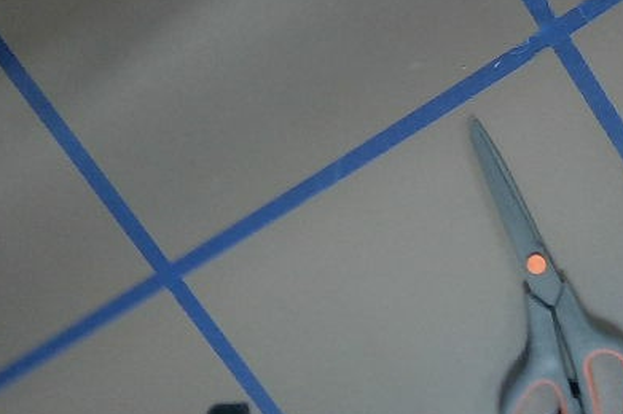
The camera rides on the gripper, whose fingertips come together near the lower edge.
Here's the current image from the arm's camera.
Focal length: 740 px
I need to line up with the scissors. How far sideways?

right by 68 millimetres

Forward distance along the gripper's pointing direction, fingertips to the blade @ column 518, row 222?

215 millimetres

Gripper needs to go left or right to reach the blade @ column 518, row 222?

right

